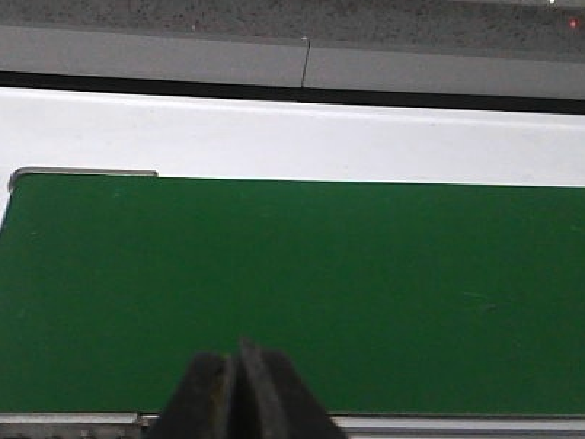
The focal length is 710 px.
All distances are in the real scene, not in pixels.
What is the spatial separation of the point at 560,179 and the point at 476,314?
24.0 cm

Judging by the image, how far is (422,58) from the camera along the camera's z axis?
22.68 inches

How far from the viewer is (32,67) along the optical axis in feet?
1.828

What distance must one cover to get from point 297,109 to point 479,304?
27.5 cm

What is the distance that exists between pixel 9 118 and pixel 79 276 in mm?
246

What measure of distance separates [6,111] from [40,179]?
0.184 m

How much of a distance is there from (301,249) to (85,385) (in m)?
0.130

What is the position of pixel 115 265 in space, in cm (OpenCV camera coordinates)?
(-8.7, 2.2, 34.4)

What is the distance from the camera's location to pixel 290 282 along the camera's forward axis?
349 millimetres

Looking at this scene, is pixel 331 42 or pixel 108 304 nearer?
pixel 108 304

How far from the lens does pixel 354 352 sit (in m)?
0.321

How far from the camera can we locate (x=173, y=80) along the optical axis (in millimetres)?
575

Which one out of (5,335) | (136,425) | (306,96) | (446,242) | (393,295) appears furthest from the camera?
(306,96)

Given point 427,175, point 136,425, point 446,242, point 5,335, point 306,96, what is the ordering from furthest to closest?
point 306,96, point 427,175, point 446,242, point 5,335, point 136,425

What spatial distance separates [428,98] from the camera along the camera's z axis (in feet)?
1.979

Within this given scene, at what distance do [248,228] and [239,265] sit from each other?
0.087 ft

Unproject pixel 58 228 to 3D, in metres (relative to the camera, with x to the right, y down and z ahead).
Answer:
(-0.119, 0.005, 0.356)

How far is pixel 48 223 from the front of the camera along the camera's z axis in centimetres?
35.9

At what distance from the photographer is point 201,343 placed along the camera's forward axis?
31.6cm

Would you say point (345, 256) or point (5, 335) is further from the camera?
point (345, 256)

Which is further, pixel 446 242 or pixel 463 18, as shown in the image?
pixel 463 18

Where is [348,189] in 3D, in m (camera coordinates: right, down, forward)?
(0.031, -0.017, 0.405)

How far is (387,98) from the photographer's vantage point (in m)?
0.608
